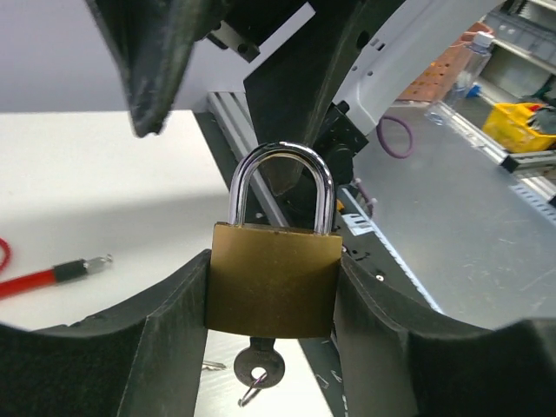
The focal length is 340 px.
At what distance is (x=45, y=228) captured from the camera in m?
0.343

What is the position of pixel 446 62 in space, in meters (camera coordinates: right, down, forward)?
(0.366, -0.332, 0.735)

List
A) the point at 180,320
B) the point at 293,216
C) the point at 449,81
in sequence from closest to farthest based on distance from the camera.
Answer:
the point at 180,320, the point at 293,216, the point at 449,81

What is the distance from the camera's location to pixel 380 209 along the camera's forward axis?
0.483 metres

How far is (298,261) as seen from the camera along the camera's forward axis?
0.392 ft

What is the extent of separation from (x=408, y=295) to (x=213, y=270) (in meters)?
0.313

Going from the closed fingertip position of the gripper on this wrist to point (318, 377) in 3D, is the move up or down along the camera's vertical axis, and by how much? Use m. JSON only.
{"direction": "down", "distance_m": 0.131}

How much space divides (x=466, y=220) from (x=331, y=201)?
0.463m

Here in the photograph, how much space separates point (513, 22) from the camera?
10.826 feet

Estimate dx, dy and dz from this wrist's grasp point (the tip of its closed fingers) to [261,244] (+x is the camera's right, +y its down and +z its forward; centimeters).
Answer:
(-0.3, -0.8, -3.1)

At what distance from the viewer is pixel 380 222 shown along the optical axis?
1.516 feet

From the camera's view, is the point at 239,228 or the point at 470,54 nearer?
the point at 239,228

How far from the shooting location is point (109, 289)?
31.1 centimetres

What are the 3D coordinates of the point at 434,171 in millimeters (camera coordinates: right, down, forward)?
(272, -74, 590)

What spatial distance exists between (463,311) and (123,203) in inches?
16.08

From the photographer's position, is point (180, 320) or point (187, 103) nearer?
point (180, 320)

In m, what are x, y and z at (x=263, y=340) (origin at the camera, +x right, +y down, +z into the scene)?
(-0.006, 0.047, 0.125)

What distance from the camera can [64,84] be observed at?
20.07 inches

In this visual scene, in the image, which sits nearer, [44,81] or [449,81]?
[44,81]

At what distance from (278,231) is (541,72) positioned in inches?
165.06

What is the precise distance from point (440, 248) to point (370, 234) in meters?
0.102

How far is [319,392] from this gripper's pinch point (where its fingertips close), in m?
0.197

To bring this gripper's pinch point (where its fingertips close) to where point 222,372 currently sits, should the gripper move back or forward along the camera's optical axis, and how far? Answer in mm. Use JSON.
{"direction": "forward", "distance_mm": 133}

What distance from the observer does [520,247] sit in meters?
0.488

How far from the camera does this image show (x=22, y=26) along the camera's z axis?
444 mm

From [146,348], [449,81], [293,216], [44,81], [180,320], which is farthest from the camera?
[449,81]

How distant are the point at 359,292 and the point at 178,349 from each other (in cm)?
5.2
